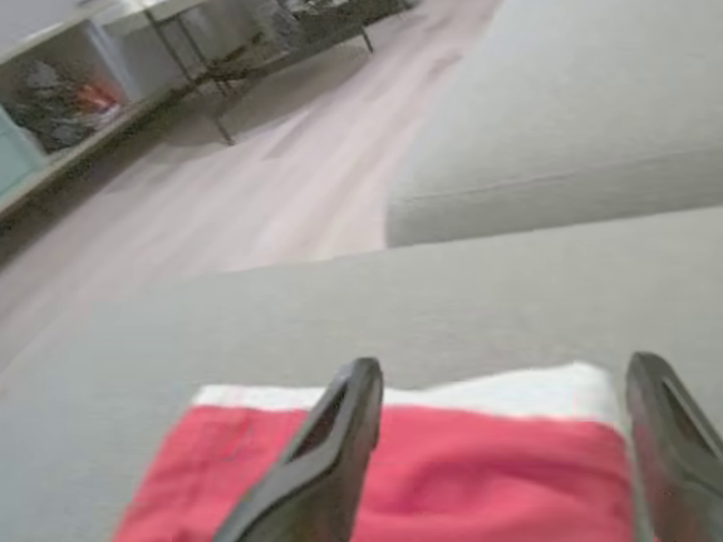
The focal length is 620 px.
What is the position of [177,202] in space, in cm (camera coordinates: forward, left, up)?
(202.5, 53.4, 19.8)

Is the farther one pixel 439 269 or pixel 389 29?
pixel 389 29

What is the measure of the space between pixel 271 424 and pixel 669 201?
0.394 m

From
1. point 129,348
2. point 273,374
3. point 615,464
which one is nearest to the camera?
point 615,464

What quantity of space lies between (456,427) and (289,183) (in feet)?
5.311

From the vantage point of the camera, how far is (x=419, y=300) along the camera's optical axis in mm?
365

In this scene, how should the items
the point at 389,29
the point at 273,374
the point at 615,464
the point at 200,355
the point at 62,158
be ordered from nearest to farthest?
the point at 615,464 < the point at 273,374 < the point at 200,355 < the point at 62,158 < the point at 389,29

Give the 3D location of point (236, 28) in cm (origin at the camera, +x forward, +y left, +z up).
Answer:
(351.7, 62.2, 125.2)

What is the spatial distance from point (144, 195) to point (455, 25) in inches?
50.35

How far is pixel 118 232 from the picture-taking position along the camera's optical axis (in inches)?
79.92

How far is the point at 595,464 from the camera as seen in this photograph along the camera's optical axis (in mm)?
162

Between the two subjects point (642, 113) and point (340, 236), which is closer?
point (642, 113)

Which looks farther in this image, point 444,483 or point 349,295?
point 349,295

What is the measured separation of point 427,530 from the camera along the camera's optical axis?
0.166 meters

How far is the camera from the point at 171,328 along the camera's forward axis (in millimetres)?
483

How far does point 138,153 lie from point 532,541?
276.6 cm

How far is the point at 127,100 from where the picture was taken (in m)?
2.621

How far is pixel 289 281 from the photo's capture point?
1.531 ft

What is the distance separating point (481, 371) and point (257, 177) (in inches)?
66.98

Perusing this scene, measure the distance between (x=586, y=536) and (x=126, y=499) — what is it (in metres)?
0.256

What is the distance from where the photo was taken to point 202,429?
227mm

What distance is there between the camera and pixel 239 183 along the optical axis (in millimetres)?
1931

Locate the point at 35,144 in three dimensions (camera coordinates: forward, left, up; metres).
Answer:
(2.463, 1.113, 0.431)
